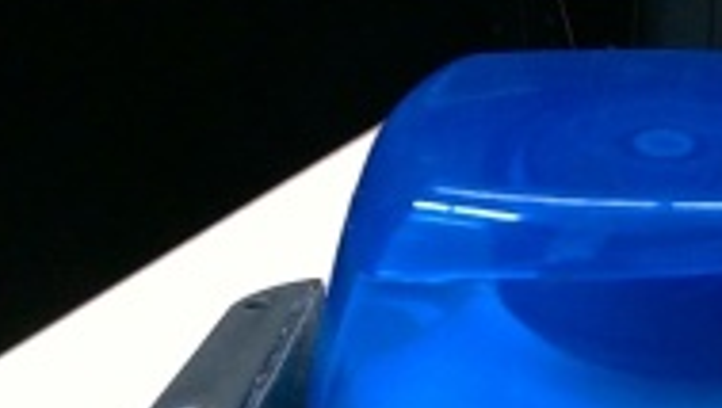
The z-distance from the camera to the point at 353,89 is 1193 mm.
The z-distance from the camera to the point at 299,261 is 524 mm.
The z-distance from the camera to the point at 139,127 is 983 mm.
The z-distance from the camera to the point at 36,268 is 951 mm.
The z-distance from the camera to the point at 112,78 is 945 mm.
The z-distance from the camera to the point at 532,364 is 63 mm.
